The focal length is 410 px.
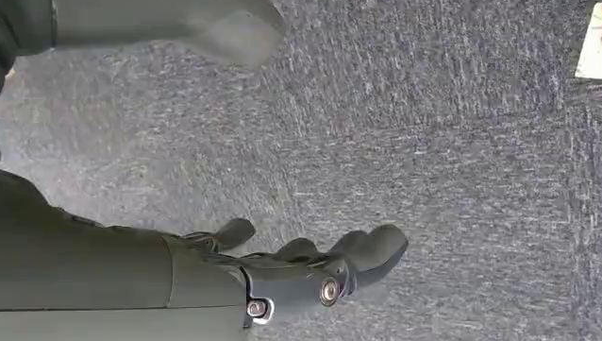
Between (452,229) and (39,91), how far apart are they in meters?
1.347

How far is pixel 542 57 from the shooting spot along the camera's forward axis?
0.562m

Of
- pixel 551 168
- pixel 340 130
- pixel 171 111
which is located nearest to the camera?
pixel 551 168

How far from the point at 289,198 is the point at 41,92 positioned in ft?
3.222

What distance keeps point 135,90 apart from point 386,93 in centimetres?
68.9

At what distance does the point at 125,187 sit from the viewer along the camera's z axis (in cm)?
130.4

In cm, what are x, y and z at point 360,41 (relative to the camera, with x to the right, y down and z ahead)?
(9.8, -21.2, 68.6)

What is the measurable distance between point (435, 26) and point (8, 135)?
1.733 meters

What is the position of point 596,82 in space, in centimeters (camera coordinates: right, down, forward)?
(38.5, -11.4, 54.3)

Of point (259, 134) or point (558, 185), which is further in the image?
point (259, 134)

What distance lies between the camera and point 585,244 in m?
0.633

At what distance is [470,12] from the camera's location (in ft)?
1.917

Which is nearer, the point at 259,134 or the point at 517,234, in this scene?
the point at 517,234

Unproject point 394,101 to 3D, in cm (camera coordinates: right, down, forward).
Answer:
(15.8, -11.5, 70.0)

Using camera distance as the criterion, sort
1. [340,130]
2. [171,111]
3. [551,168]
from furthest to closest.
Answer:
1. [171,111]
2. [340,130]
3. [551,168]

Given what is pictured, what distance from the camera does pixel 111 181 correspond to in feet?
4.391

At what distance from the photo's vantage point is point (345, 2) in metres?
0.672

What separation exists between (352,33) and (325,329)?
75.7 centimetres

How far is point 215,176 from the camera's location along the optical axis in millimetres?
1042

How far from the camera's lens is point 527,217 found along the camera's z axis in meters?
0.663

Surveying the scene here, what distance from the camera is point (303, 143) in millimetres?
845

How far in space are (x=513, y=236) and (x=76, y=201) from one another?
150.7cm
